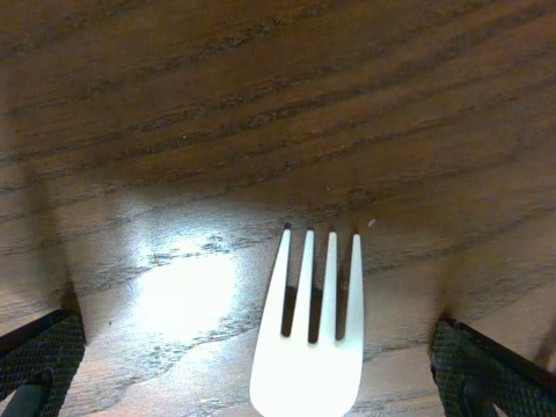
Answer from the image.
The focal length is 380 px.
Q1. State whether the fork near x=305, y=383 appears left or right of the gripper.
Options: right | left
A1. right

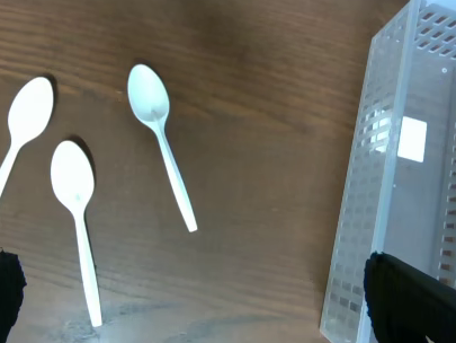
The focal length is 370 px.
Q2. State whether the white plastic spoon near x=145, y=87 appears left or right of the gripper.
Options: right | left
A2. left

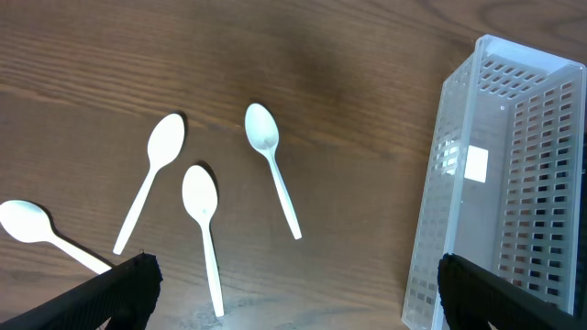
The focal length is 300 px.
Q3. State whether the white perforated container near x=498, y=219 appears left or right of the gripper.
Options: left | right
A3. right

